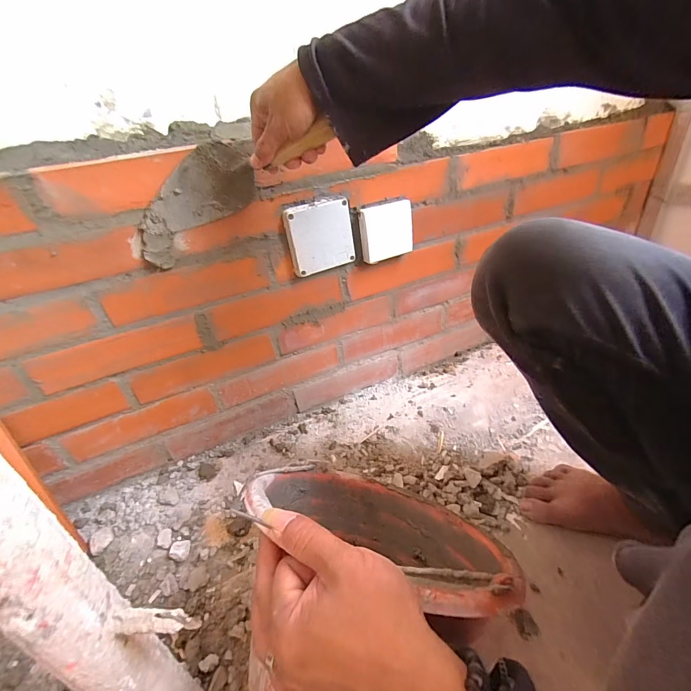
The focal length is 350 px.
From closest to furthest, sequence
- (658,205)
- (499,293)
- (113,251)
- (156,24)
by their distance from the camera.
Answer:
(499,293) < (156,24) < (113,251) < (658,205)

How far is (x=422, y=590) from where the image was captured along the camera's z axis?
0.22 meters

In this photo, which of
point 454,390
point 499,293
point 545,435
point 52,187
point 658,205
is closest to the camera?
point 499,293

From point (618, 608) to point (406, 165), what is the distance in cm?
65.9

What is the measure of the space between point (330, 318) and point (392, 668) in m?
0.51

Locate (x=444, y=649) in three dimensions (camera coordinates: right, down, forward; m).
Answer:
(0.051, 0.156, 0.181)

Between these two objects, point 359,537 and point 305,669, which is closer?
point 305,669

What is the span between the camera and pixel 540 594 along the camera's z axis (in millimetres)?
417

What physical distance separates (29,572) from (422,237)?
2.085ft

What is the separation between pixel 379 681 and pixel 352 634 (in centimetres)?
2.5

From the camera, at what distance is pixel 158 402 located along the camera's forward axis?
22.86 inches

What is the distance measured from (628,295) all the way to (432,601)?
27.3 centimetres

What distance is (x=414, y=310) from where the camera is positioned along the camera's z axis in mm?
715

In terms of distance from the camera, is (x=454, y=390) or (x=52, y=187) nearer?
(x=52, y=187)

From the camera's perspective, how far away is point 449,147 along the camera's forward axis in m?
0.62

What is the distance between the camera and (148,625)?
0.21m

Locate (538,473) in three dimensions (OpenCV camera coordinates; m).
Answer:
(0.300, 0.198, 0.546)

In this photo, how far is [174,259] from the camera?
0.49 metres

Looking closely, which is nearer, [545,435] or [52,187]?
[52,187]

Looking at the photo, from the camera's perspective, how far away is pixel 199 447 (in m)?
0.65

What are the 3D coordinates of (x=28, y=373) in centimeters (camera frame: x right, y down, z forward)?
(-43.2, 3.8, 48.0)

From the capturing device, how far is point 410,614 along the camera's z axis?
0.624 feet

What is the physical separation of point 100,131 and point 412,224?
0.46 meters
